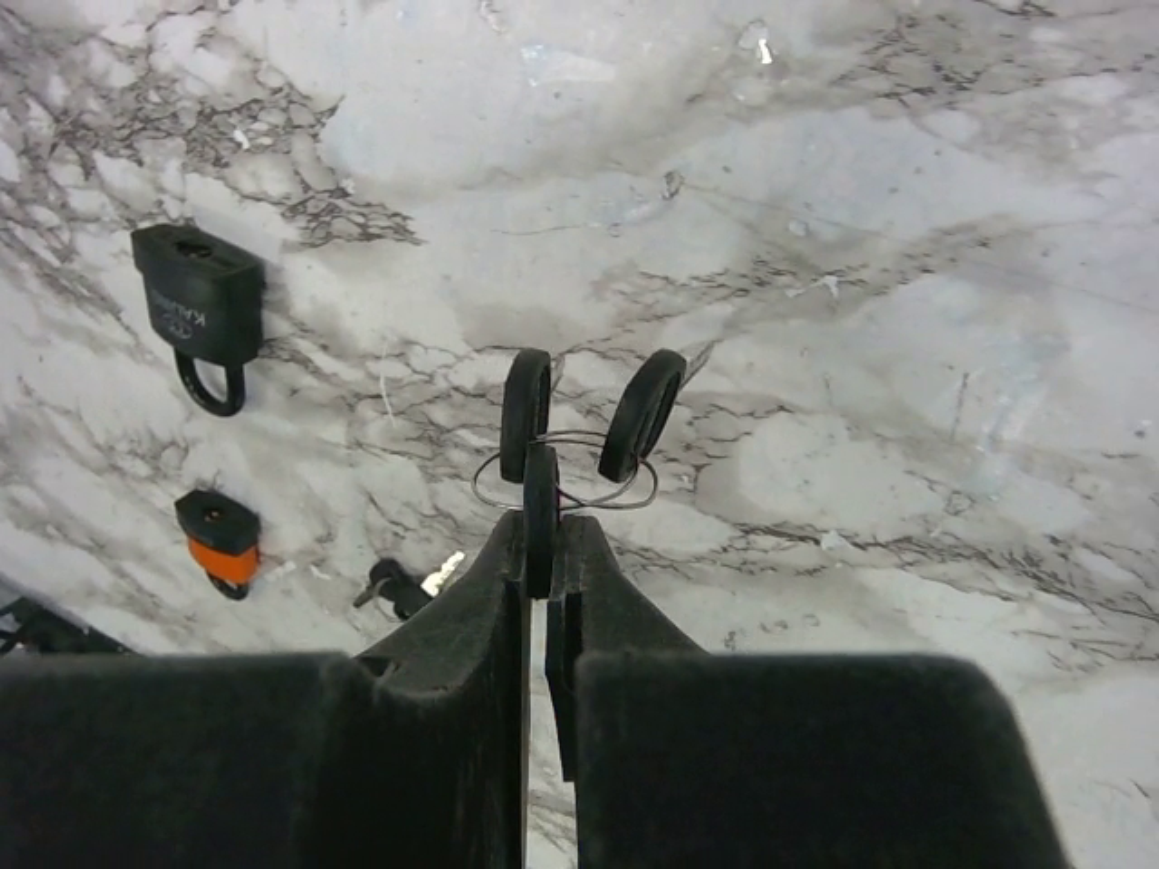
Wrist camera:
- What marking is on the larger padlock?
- It has pale lettering and a small logo on its dark body.
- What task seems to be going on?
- Picking up keys on a ring
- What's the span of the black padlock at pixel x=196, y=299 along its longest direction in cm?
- approx. 8.8 cm
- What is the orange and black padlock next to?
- It is next to a small black object with a metal piece, which lies to its right.
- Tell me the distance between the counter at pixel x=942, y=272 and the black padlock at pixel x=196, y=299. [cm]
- approx. 28.5 cm
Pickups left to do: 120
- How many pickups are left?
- There are 120 pickups left to do.
